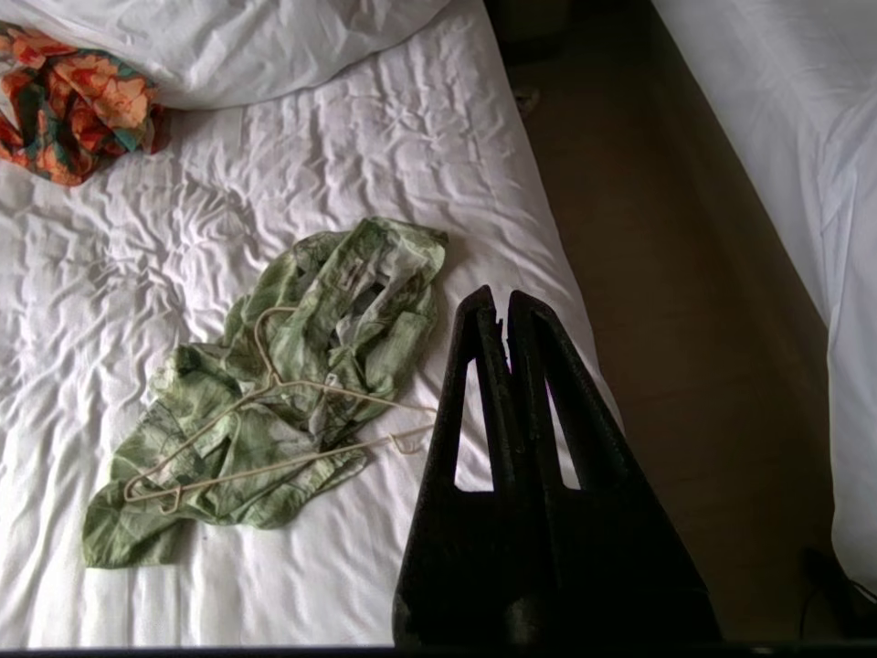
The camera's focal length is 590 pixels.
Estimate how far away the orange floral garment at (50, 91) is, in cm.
100.2
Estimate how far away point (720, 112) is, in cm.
138.3
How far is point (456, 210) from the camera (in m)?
0.949
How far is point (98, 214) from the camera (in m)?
0.974
